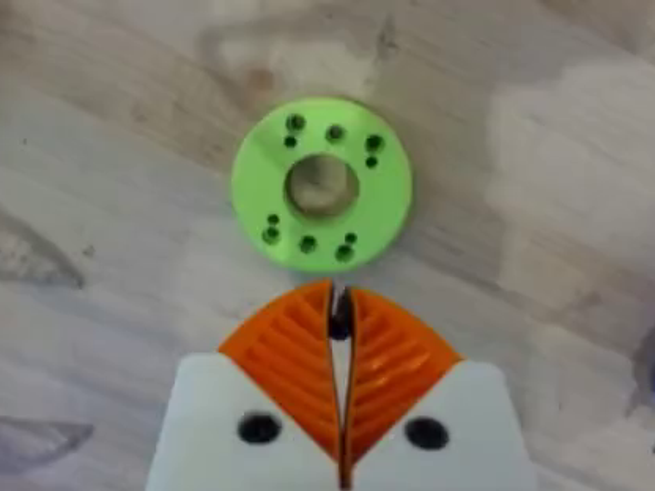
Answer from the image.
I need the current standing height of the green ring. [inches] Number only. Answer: 0.8
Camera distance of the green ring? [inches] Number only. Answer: 10.7
